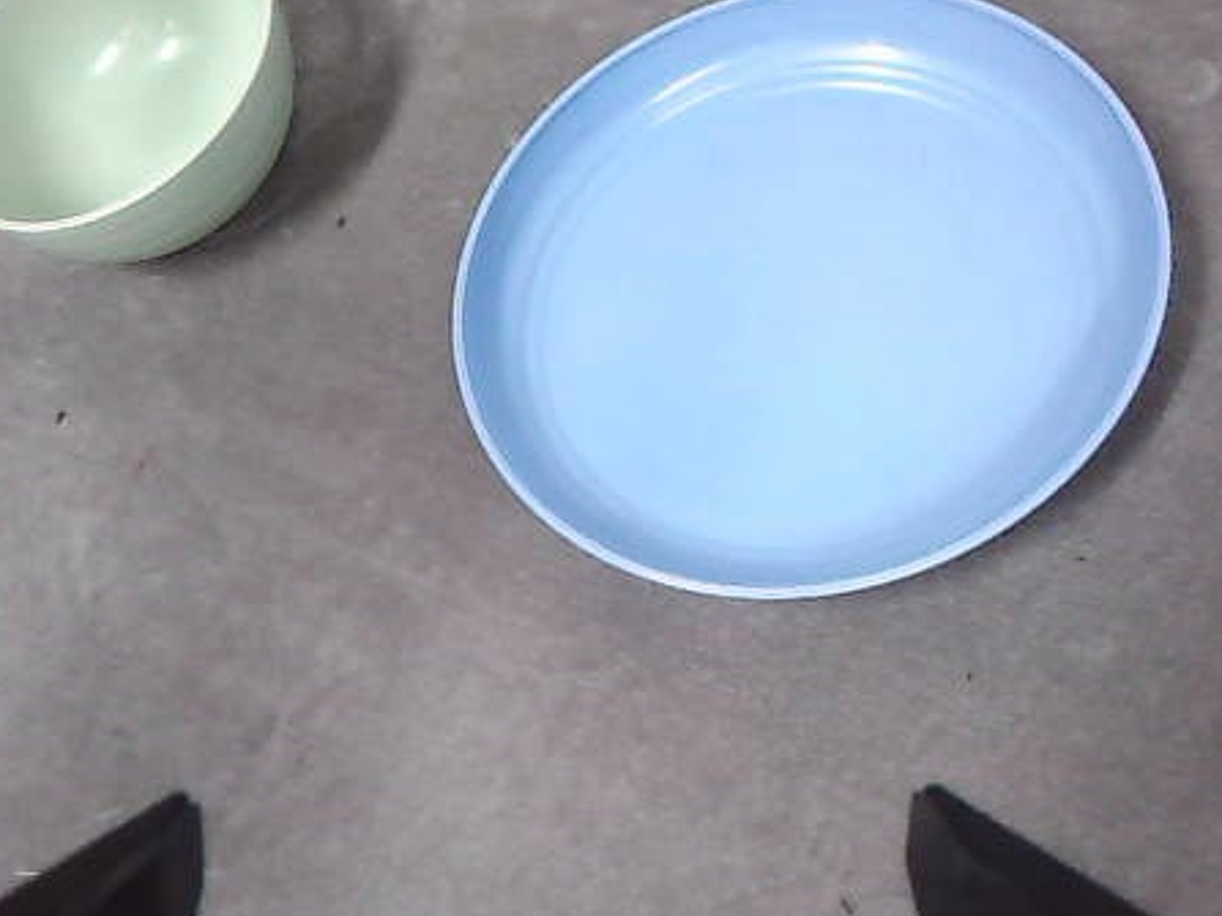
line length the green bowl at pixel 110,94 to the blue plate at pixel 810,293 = 28.3 cm.
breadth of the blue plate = 19.9 cm.
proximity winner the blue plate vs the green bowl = The blue plate.
